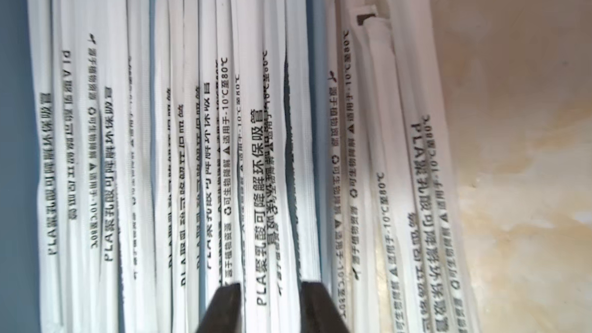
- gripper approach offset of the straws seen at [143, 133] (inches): 3.9
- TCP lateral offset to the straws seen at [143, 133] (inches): left by 2.5
